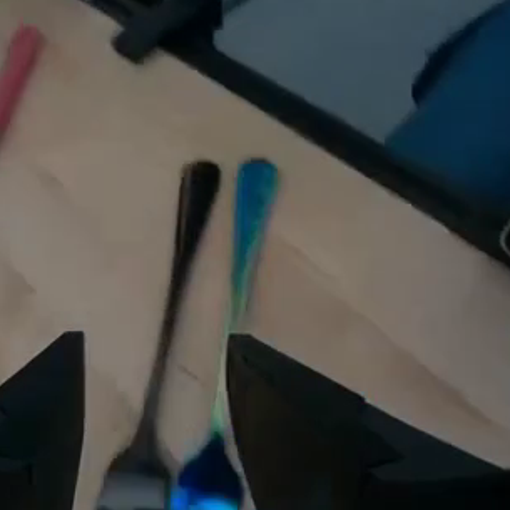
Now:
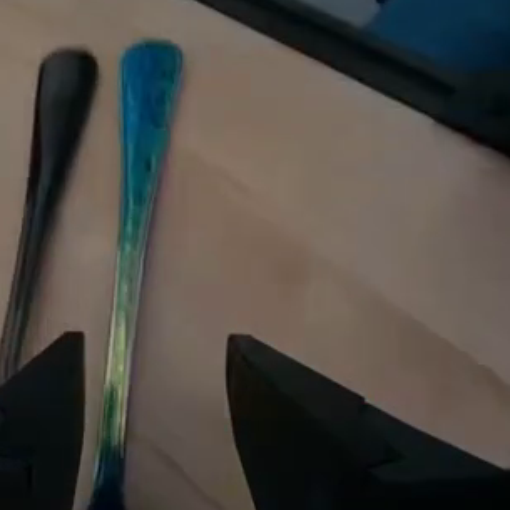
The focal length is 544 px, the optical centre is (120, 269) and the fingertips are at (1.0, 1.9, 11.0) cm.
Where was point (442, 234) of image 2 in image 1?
[445, 310]
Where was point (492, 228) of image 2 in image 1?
[480, 308]
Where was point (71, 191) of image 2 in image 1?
[200, 255]
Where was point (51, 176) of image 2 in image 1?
[187, 245]
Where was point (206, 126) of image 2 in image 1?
[294, 219]
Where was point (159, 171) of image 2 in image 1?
[259, 247]
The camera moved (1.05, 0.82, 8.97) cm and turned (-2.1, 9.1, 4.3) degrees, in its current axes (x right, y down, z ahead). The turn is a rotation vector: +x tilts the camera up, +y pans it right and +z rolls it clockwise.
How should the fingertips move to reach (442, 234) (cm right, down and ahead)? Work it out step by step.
Same point in image 1: (445, 310)
Lens distortion: small
With the camera's turn undone = (445, 310) rotated by (2.1, -9.1, -4.3) degrees = (338, 268)
Shift in x = 338 - 442 = -104 px
Pixels from centre = 338 - 120 = 218 px
Depth = (focal length · move right - pixels from centre · move ahead) / shift = (544 · 1.05 - 218 · 8.97) / (-104) = (571.2 - 1955.46) / (-104) = -1384.26 / (-104) = 13.3 cm
Right of the camera = (x - centre x) · depth / focal length = (442 - 120) · 13.3 / 544 = 7.9 cm
Down from the camera = (y - centre y) · depth / focal length = (234 - 269) · 13.3 / 544 = -0.9 cm
From the fingertips = (right, down, depth) - fingertips = (7.9, -0.9, 13.3) - (1.0, 1.9, 11.0) = (6.9, -2.8, 2.3) cm
Would closing now pinch that exact spot? no
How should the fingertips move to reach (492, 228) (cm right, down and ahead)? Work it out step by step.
Same point in image 1: (480, 308)
Lens distortion: small
With the camera's turn undone = (480, 308) rotated by (2.1, -9.1, -4.3) degrees = (367, 264)
Shift in x = 367 - 492 = -125 px
Pixels from centre = 367 - 120 = 247 px
Depth = (focal length · move right - pixels from centre · move ahead) / shift = (544 · 1.05 - 247 · 8.97) / (-125) = (571.2 - 2215.59) / (-125) = -1644.39 / (-125) = 13.2 cm
Right of the camera = (x - centre x) · depth / focal length = (492 - 120) · 13.2 / 544 = 9.0 cm
Down from the camera = (y - centre y) · depth / focal length = (228 - 269) · 13.2 / 544 = -1.0 cm
From the fingertips = (right, down, depth) - fingertips = (9.0, -1.0, 13.2) - (1.0, 1.9, 11.0) = (8.0, -2.9, 2.2) cm
Would closing now pinch that exact spot? no
